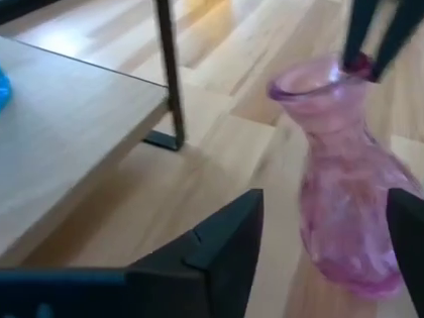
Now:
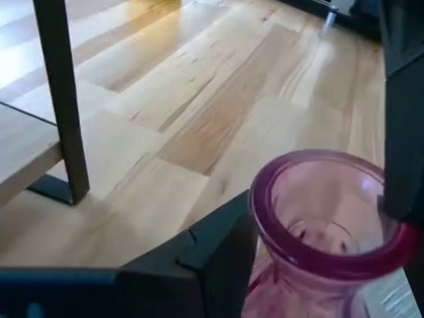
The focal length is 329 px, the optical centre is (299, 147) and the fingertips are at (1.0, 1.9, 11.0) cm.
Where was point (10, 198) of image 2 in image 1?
[132, 147]
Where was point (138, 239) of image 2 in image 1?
[227, 174]
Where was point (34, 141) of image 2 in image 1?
[151, 98]
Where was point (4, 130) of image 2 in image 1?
[128, 93]
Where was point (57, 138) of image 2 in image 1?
[167, 95]
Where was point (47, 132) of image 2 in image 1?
[159, 91]
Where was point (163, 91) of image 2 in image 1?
[227, 65]
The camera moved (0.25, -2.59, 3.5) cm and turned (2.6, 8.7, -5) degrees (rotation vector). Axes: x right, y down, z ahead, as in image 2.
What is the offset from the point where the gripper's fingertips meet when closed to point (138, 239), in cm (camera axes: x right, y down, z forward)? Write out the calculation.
In image 1: (227, 174)
Lens distortion: small
Without the rotation = (227, 174) rotated by (-2.6, -8.7, 5) degrees = (169, 182)
Parallax in y = 182 - 239 = -57 px
Pixels from centre = 182 - 147 = 35 px
Depth = (focal length · move down - pixels from centre · move ahead) / parallax = (329 · (-2.59) - 35 · 3.5) / (-57) = (-852.11 - 122.5) / (-57) = -974.61 / (-57) = 17.1 cm
Right of the camera ≈ -8.5 cm
Down from the camera ≈ 4.9 cm
From the fingertips = (right, down, depth) - fingertips = (-8.5, 4.9, 17.1) - (1.0, 1.9, 11.0) = (-9.5, 3.0, 6.1) cm
Between the fingers? no
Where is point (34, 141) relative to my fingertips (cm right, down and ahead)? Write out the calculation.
In image 1: (151, 98)
Lens distortion: small
Without the rotation = (151, 98) rotated by (-2.6, -8.7, 5) degrees = (92, 94)
Parallax in x = 92 - 34 = 58 px
Pixels from centre = 92 - 299 = -207 px
Depth = (focal length · move right - pixels from centre · move ahead) / parallax = (329 · 0.25 - (-207) · 3.5) / 58 = (82.25 - (-724.5)) / 58 = 806.75 / 58 = 13.9 cm
Right of the camera ≈ -11.4 cm
Down from the camera ≈ -0.2 cm
From the fingertips = (right, down, depth) - fingertips = (-11.4, -0.2, 13.9) - (1.0, 1.9, 11.0) = (-12.4, -2.1, 2.9) cm
Between the fingers? no
